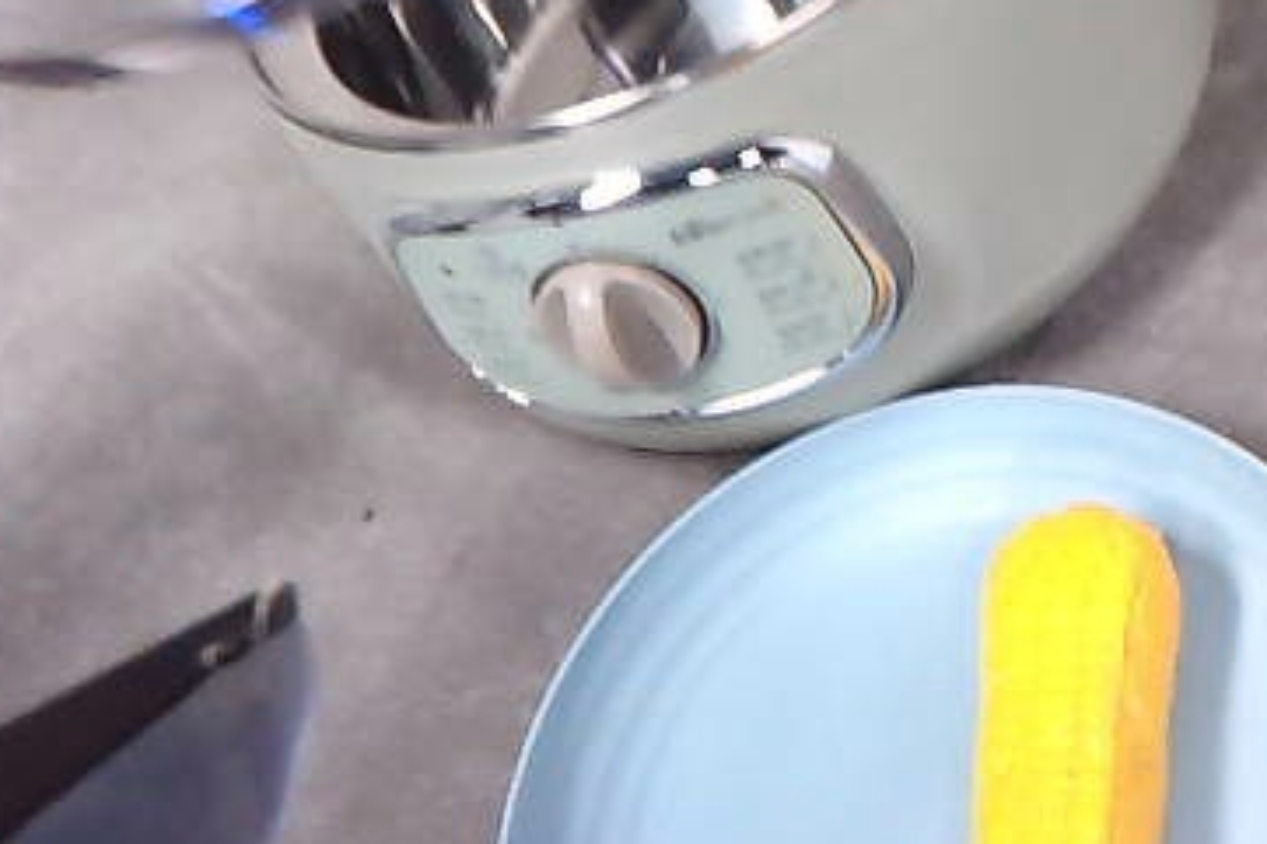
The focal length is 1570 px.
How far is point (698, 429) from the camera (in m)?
0.392
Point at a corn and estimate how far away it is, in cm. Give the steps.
Position in the image: (1079, 604)
Endpoints: (975, 831), (1160, 841)
Size in pixels = √((1160 - 975)² + (841 - 831)²) = 185 px
Real size ≈ 3.5 cm
Depth = focal length × real size / size in pixels = 1570 × 3.5 / 185 = 29.7 cm
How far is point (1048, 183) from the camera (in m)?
0.369
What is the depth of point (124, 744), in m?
0.099
